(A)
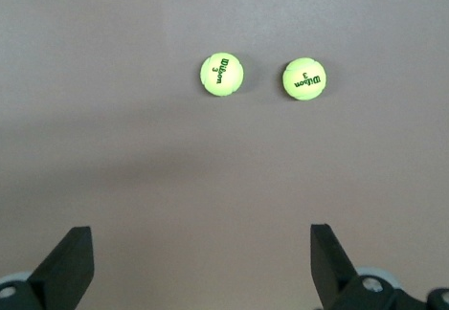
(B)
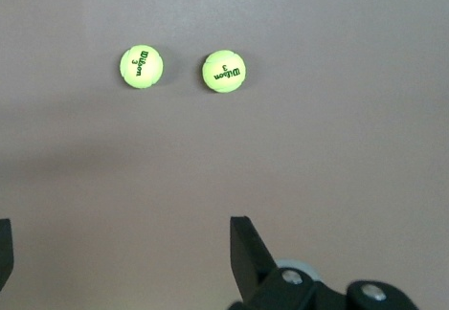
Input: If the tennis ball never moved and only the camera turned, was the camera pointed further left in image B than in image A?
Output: No.
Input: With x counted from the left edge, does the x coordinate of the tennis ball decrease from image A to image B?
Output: Yes.
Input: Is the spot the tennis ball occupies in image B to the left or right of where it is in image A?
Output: Left.
